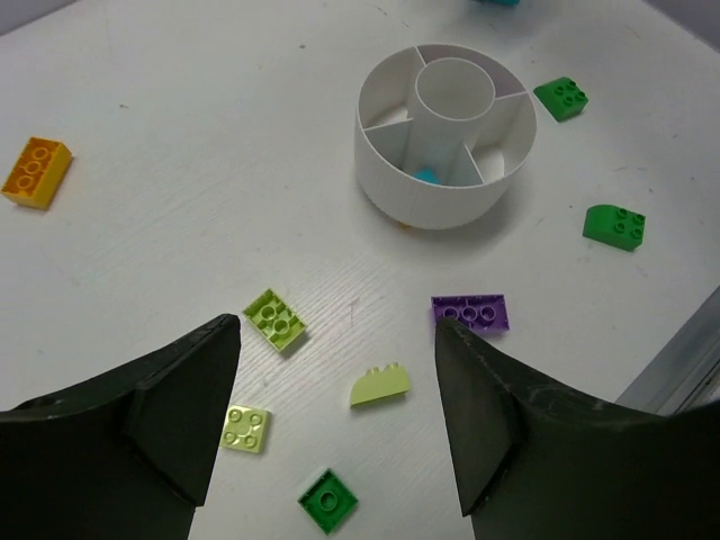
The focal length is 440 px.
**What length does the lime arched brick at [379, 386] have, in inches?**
1.8

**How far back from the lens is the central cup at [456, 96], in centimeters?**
37.4

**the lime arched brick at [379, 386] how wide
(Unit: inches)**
1.0

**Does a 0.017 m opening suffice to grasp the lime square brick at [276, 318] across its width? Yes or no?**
no

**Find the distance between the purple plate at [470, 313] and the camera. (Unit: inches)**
14.9

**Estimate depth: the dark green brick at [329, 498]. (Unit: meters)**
0.322

